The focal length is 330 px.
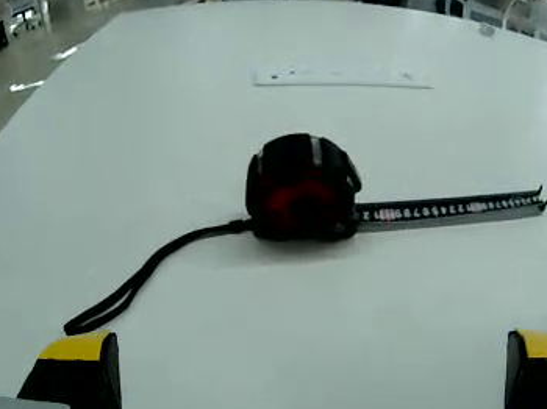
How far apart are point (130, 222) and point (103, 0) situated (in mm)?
4992

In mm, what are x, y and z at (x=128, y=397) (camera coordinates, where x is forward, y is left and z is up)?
(188, 106, -135)

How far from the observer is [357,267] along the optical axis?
0.854ft

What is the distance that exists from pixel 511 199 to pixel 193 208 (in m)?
0.332

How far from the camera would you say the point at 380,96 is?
0.458 meters

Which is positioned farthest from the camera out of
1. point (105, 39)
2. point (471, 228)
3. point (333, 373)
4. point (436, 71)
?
point (105, 39)

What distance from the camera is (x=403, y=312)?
0.230m

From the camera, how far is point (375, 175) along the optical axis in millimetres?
336

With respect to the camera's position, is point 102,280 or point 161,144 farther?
point 161,144

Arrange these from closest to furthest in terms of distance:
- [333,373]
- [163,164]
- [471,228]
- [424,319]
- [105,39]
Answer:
[333,373]
[424,319]
[471,228]
[163,164]
[105,39]

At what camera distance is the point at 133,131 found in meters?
0.392

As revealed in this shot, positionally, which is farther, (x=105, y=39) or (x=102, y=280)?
(x=105, y=39)

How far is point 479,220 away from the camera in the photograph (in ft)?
0.934

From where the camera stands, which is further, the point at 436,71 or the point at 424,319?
the point at 436,71

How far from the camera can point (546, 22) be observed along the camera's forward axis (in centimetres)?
252.5

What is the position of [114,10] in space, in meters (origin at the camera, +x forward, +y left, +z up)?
(3.361, 2.149, 2.380)

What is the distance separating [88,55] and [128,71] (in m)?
0.189

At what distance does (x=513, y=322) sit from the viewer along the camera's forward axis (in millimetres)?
211

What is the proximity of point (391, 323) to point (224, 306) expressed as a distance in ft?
0.410

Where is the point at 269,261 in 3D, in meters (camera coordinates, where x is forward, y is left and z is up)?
(0.268, 0.004, -0.046)

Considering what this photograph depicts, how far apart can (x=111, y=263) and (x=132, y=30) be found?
68.1 cm

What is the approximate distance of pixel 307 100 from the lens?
0.441 metres

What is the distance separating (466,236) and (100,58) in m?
0.709
